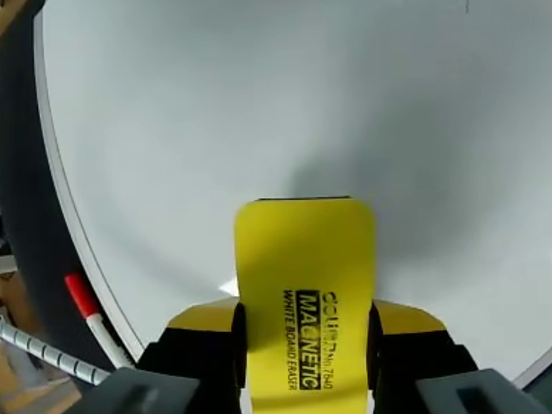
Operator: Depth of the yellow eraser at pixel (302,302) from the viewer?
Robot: Approx. 9.7 cm.
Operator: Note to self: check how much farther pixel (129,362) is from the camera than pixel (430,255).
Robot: Approx. 3.9 cm.
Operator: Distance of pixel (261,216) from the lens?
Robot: Approx. 9.8 cm.
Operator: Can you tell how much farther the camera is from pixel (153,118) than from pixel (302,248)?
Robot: Approx. 8.7 cm.
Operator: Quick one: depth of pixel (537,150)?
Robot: Approx. 13.7 cm.
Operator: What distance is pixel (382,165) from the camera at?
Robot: Approx. 15.8 cm.
